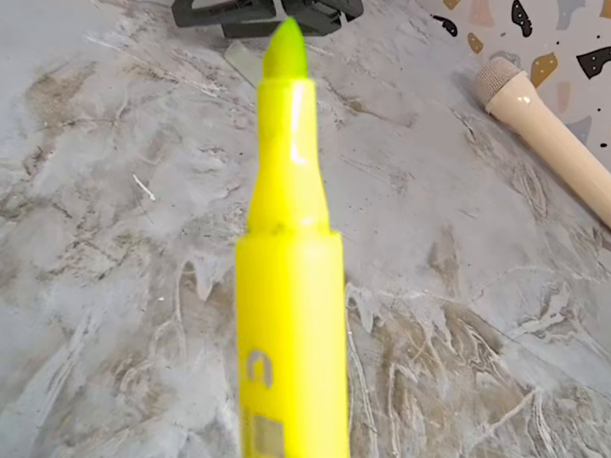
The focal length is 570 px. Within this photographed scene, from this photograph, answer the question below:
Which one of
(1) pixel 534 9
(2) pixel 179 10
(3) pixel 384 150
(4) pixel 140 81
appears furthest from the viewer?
(1) pixel 534 9

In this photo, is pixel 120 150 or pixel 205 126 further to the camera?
pixel 205 126

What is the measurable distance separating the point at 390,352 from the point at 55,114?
0.215 meters

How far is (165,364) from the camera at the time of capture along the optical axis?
0.805 feet

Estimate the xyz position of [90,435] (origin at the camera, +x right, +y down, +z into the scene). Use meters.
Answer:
(-0.080, 0.071, 0.214)

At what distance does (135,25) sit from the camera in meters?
0.387

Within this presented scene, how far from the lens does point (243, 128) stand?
0.372 meters

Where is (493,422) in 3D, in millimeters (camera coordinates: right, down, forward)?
(103, 99, 316)

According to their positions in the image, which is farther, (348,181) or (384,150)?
(384,150)

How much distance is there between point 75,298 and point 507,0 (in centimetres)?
62.9

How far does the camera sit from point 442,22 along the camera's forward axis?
747 millimetres

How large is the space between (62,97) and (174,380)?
0.538 feet

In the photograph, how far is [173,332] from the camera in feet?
0.842

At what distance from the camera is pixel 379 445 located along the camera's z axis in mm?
272

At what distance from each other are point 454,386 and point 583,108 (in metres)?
0.473

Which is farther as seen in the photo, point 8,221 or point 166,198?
point 166,198

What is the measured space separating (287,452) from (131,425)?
176mm

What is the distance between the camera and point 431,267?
37.5 cm

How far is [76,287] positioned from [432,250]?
0.760 ft

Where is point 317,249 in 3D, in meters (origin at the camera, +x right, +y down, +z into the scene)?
(0.001, 0.002, 0.069)

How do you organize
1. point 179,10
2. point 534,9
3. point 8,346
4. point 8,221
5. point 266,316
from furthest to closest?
point 534,9 → point 179,10 → point 8,221 → point 8,346 → point 266,316

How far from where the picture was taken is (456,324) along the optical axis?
354mm

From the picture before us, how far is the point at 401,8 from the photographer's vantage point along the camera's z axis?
2.124 feet
